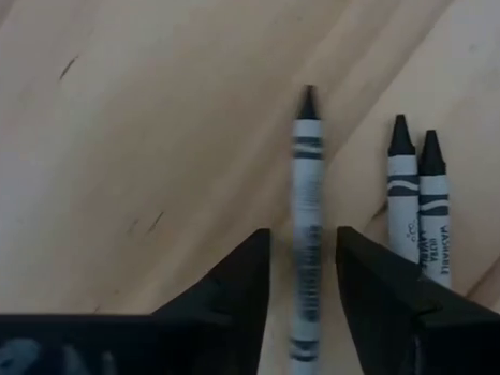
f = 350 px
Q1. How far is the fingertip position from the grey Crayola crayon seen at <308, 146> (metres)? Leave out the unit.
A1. 0.031

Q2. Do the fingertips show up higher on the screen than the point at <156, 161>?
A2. no

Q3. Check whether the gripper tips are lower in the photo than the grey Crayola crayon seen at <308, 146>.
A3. yes

